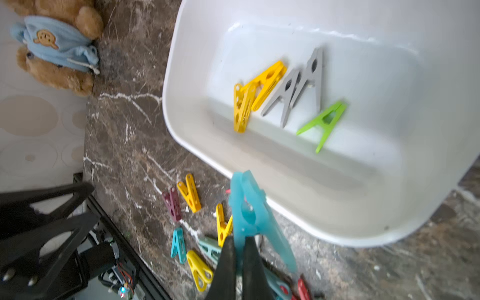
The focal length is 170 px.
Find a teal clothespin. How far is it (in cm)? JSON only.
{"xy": [210, 248], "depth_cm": 24.9}
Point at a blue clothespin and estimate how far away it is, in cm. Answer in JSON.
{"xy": [179, 249], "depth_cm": 29.0}
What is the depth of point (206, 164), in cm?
26.0
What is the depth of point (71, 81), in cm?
40.1
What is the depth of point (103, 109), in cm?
42.0
